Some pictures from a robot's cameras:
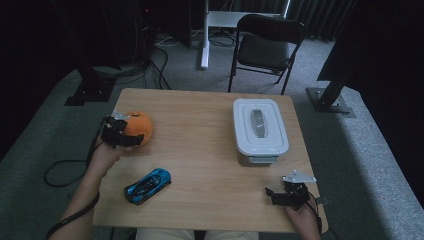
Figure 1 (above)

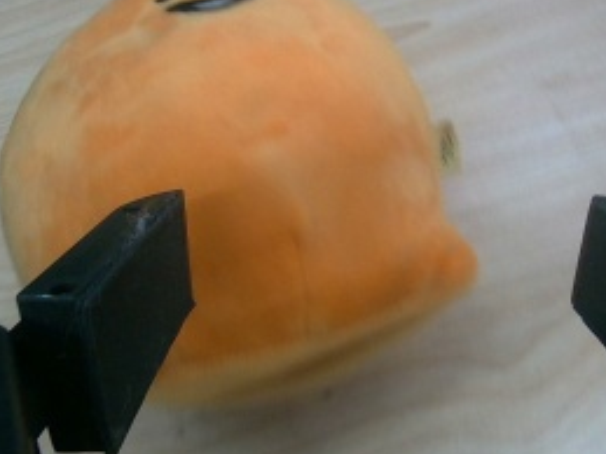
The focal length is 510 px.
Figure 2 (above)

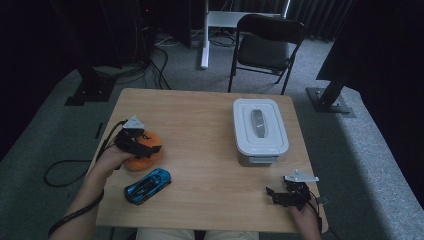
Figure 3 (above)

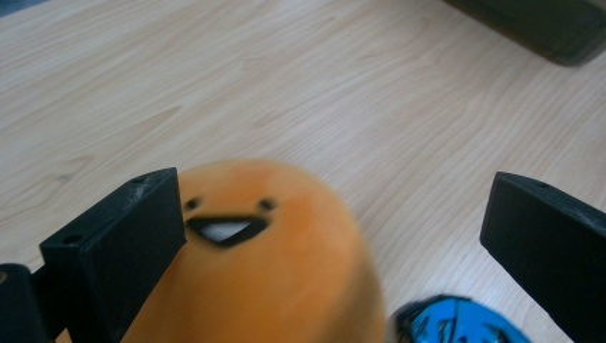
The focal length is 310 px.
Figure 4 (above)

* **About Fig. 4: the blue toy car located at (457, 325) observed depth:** 0.163 m
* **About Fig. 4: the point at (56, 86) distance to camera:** 0.253 m
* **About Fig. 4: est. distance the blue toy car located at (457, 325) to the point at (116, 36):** 0.349 m
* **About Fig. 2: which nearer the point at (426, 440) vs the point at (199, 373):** The point at (199, 373)
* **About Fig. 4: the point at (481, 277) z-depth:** 0.192 m
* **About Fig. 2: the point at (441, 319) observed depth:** 0.191 m
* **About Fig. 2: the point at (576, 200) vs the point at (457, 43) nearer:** The point at (576, 200)
